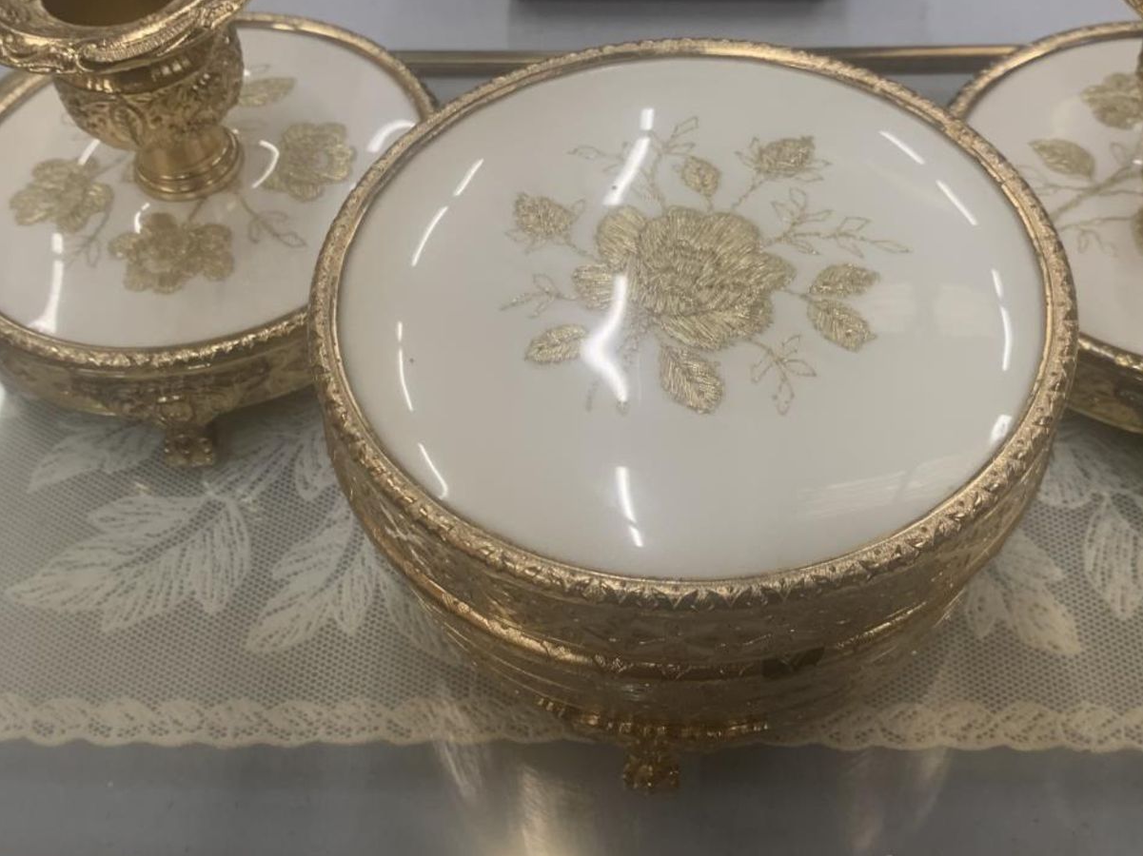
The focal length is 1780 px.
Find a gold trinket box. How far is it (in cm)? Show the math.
Position in the image: (688, 380)
Edge pixels: (326, 414), (1073, 342)
Span in the image = √((1073 − 326)² + (414 − 342)²) = 750 px
True span ≈ 9.2 cm
Depth = focal length × true span ÷ span in the image = 1780 × 9.2 ÷ 750 = 21.8 cm
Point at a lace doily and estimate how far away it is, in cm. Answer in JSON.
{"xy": [348, 646], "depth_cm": 26.5}
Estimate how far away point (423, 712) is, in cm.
25.8
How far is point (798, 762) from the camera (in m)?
0.255
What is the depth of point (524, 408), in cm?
21.5
